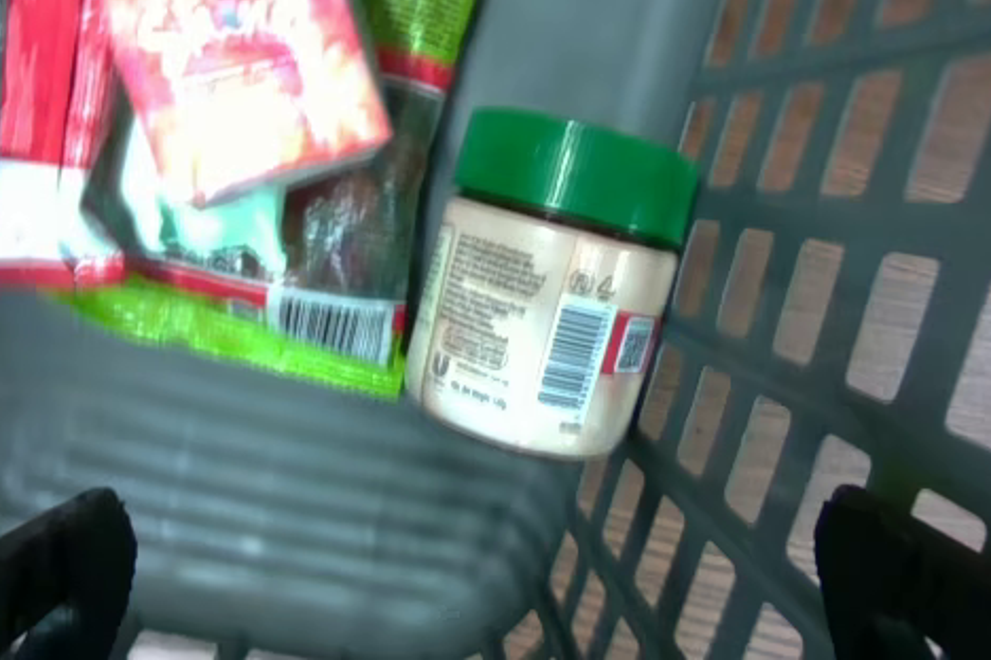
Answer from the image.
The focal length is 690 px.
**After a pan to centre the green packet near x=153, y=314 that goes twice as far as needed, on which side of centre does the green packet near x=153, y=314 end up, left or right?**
right

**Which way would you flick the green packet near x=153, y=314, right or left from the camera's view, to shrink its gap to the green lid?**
right

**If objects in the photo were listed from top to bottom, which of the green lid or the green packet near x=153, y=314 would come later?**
the green packet

